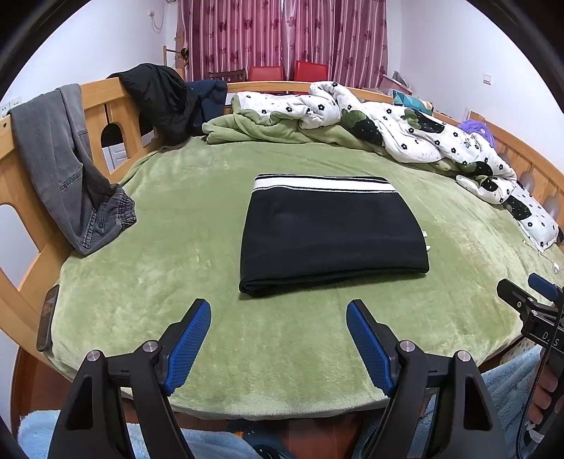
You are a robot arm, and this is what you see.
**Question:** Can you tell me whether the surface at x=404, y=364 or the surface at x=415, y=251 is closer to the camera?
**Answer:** surface at x=404, y=364

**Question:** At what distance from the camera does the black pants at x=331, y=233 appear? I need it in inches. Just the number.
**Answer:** 13.6

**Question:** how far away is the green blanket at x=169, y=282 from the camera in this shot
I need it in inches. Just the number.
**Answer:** 12.3

